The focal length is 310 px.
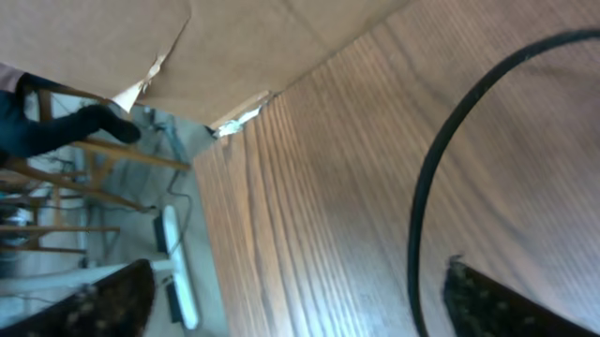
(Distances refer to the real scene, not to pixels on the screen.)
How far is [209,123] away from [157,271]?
1.60 metres

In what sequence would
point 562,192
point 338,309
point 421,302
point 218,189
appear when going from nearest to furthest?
point 562,192 → point 421,302 → point 338,309 → point 218,189

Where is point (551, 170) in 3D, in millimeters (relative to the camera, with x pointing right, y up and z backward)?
(150, -1, -181)

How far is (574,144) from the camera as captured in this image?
0.18 m

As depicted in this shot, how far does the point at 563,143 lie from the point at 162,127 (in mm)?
2021

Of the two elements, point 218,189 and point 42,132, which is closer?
point 218,189

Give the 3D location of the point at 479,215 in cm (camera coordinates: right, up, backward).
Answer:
(11.7, -3.1, -19.8)

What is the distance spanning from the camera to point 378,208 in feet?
0.77

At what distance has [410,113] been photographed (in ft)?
0.76

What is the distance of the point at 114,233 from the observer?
2.01 m

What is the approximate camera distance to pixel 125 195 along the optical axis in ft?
6.58

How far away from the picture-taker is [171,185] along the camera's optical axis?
1763 mm

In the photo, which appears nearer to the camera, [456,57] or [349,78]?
[456,57]

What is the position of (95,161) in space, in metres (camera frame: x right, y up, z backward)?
(-1.149, 0.042, -1.684)

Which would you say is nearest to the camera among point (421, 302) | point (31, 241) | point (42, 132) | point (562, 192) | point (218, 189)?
point (562, 192)

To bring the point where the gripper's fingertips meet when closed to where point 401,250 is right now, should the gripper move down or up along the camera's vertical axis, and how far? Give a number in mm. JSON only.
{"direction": "down", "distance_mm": 26}

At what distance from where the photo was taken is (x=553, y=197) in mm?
178

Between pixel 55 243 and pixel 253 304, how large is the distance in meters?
2.71

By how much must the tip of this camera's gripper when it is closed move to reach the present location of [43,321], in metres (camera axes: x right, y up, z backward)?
(-0.048, 0.005, 0.038)

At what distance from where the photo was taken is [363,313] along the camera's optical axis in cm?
23.0

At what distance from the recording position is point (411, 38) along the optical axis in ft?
0.79

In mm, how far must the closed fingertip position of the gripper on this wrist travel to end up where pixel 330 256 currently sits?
162

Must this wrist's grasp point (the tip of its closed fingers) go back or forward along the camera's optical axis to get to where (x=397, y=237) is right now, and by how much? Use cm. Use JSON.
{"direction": "forward", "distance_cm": 12.9}

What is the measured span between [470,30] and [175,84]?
0.762 feet

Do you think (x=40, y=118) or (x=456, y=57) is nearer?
(x=456, y=57)

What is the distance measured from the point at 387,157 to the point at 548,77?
11.1 cm

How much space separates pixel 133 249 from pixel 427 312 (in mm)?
2043
